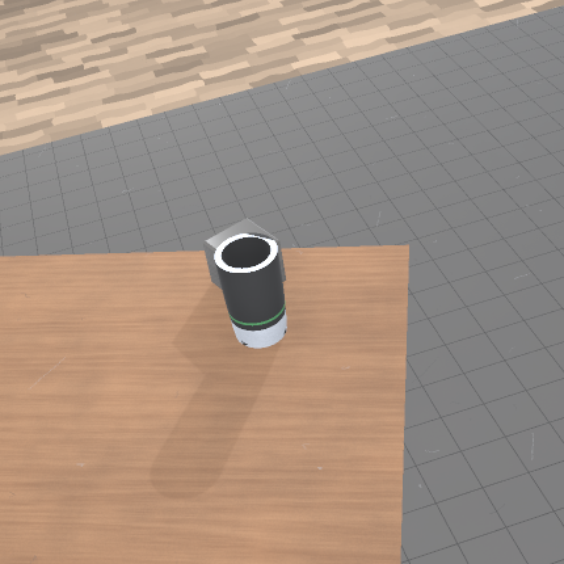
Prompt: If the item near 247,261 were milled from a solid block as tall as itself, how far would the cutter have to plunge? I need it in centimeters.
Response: 4.3 centimeters.

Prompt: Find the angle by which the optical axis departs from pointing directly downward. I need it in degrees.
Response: 50 degrees.

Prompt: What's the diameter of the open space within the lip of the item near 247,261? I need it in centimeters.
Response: 2.5 centimeters.

